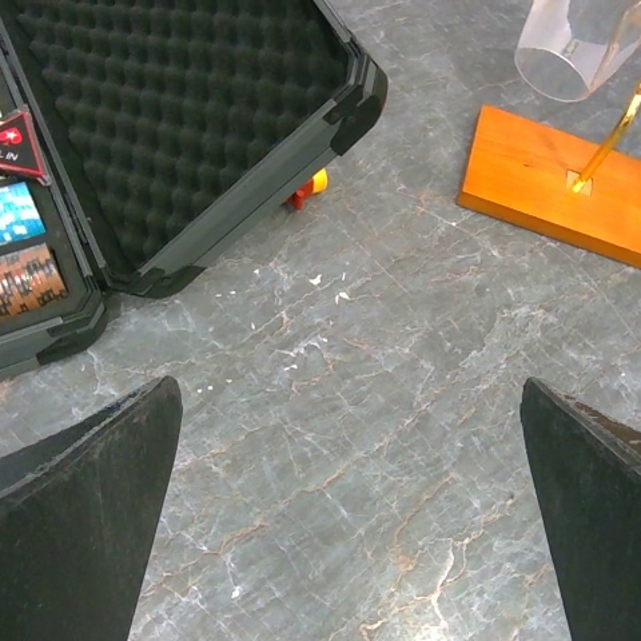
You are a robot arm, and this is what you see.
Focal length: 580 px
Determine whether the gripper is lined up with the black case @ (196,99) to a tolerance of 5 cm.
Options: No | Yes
No

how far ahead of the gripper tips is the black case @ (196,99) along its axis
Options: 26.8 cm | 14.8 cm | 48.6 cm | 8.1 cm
26.8 cm

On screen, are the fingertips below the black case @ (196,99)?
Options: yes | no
yes

